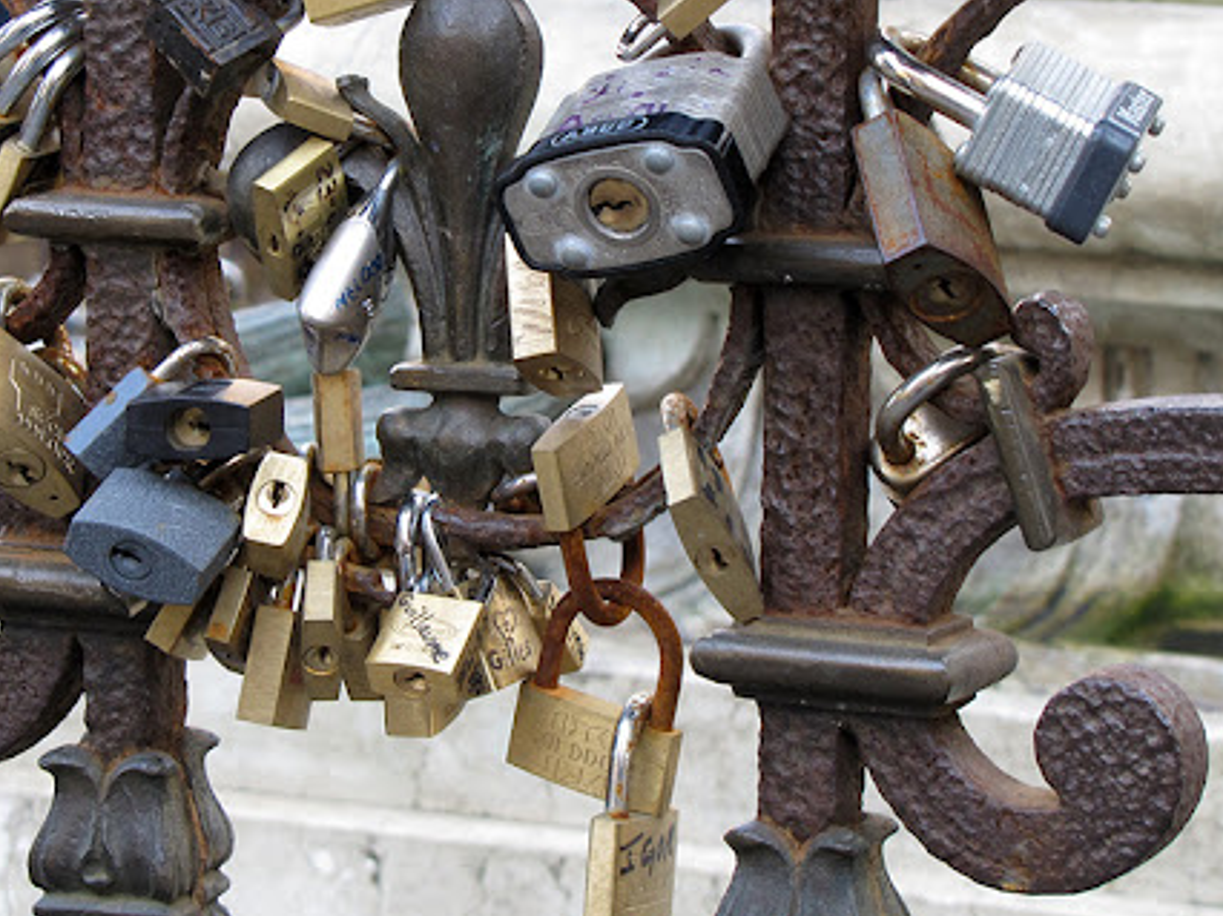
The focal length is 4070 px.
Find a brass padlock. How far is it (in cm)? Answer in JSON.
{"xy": [928, 225], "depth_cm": 90.5}
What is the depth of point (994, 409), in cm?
92.2
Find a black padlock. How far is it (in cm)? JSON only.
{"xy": [153, 538], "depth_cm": 96.8}
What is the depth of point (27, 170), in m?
1.016
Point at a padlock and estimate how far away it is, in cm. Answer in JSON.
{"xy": [647, 162], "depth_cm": 91.1}
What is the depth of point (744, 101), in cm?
91.7
